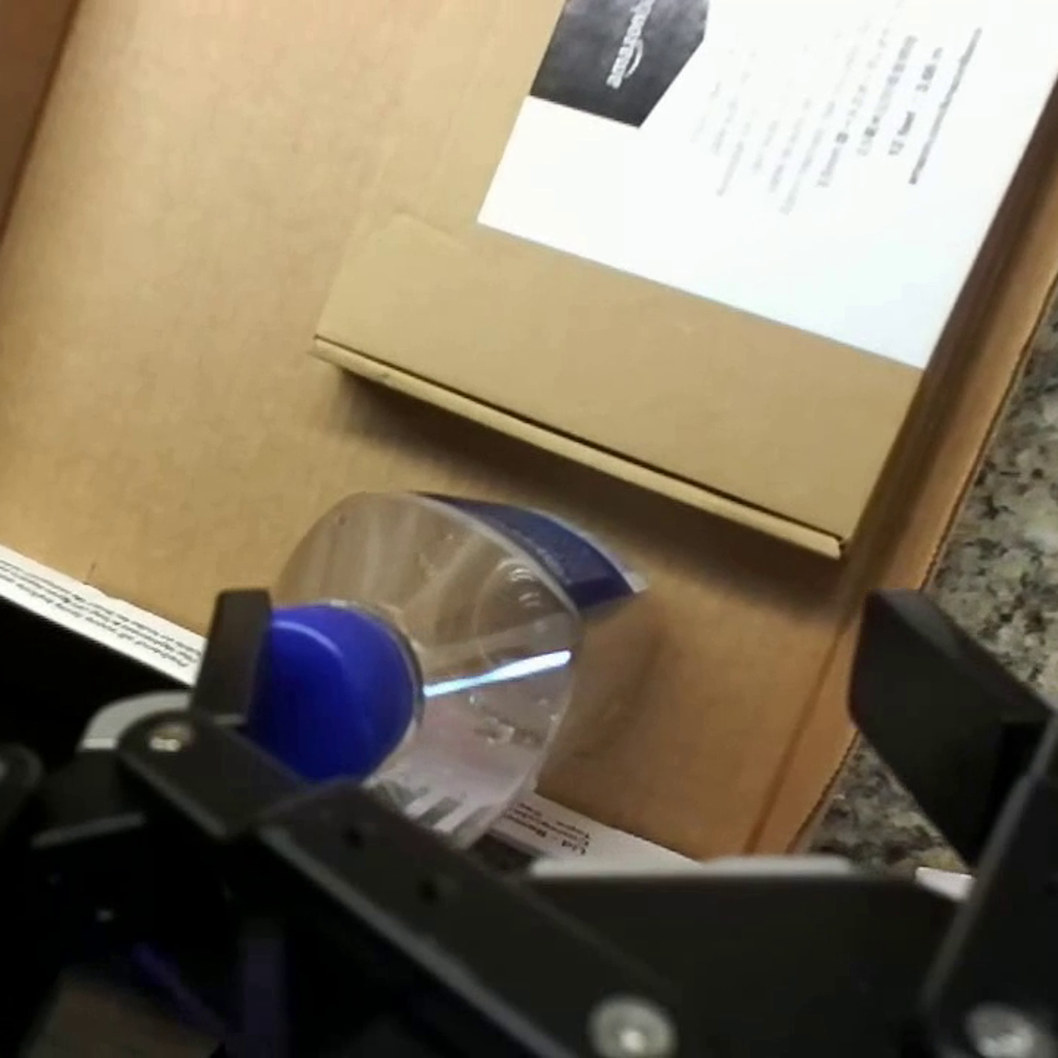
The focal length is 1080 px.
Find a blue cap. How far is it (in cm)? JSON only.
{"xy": [337, 703], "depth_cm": 14.9}
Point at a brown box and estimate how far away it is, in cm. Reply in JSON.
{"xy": [102, 438], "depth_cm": 37.9}
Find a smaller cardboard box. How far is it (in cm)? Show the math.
Location: (663, 254)
Edge pixels: (413, 69), (967, 285)
Size in pixels = √((967 - 413)² + (285 - 69)²) = 595 px
Physical size ≈ 16.4 cm
Depth = focal length · physical size / size in pixels = 1080 · 16.4 / 595 = 29.8 cm
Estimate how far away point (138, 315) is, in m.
0.375
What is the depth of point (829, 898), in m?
0.093
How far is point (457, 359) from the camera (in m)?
0.312
